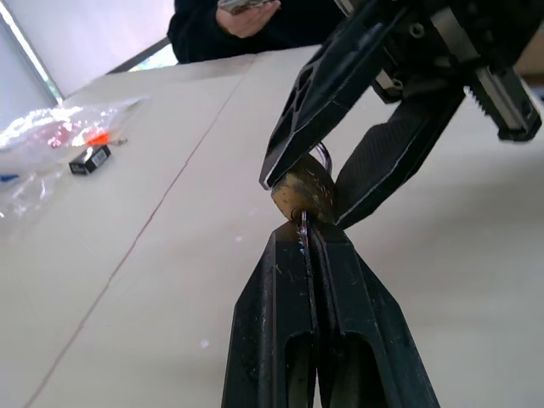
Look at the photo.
Prompt: Quick one: the surface at (384,195) nearer the lens than the surface at (13,138)?
1. No
2. Yes
Response: 2

Prompt: Which is nearer to us in this shot, the surface at (325,193) or the surface at (268,245)?
1. the surface at (325,193)
2. the surface at (268,245)
Response: 2

Prompt: What's the depth to the surface at (284,186)?
1. 9.5 centimeters
2. 14.4 centimeters
Response: 1

Prompt: I'd like to know the distance between the surface at (268,245) and the surface at (13,138).
1. 270.5 centimeters
2. 31.1 centimeters
3. 63.9 centimeters
4. 131.5 centimeters
Response: 3

